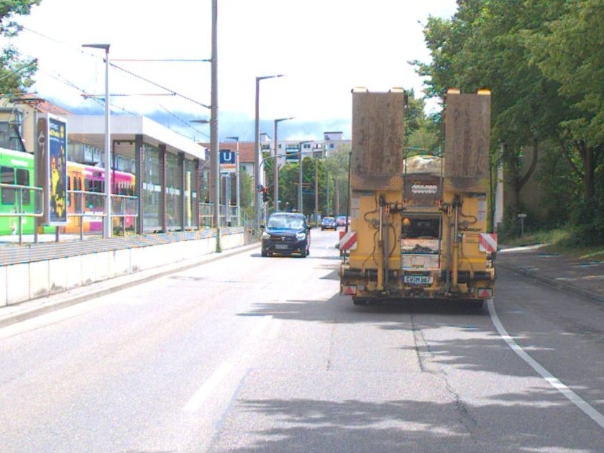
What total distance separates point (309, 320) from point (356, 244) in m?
1.65

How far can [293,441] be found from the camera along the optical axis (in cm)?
800

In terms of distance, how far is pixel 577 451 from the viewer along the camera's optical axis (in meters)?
7.64

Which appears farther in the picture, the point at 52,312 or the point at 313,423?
the point at 52,312

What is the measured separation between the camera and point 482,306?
20262 millimetres

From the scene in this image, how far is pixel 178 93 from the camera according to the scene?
4486 centimetres

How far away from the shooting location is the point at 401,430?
836 cm

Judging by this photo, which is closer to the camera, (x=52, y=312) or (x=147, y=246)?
(x=52, y=312)

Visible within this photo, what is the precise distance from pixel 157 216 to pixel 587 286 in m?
12.6

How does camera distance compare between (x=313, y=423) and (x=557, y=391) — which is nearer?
(x=313, y=423)

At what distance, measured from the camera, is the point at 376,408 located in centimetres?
936

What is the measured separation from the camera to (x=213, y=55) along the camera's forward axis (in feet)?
146

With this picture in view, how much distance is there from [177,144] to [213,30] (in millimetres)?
11710

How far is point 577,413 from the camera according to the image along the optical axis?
9.17 metres

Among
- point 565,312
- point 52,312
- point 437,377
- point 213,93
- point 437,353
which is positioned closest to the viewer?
point 437,377

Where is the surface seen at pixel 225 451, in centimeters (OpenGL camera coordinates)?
(-50, -140, -767)

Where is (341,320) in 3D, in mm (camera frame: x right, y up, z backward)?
(595, -1354, -17582)

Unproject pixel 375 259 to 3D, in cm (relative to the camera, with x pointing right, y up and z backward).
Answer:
(118, -49, -1849)

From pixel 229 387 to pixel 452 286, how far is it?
329 inches

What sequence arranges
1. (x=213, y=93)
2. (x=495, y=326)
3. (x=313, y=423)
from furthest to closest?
(x=213, y=93)
(x=495, y=326)
(x=313, y=423)

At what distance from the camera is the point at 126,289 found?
76.6 feet

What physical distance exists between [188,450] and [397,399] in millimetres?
2700

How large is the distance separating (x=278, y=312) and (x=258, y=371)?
274 inches
